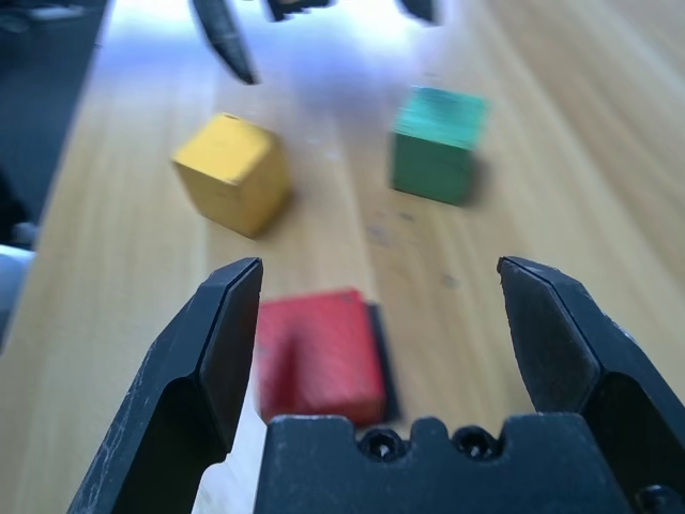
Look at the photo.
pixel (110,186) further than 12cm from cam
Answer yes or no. Yes
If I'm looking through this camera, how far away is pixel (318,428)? 6.1cm
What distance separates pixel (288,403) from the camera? 13.2cm
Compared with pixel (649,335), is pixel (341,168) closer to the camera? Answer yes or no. No
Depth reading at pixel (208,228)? 22.5cm
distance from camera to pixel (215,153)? 20.1cm
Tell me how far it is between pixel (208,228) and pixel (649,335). 21.4cm
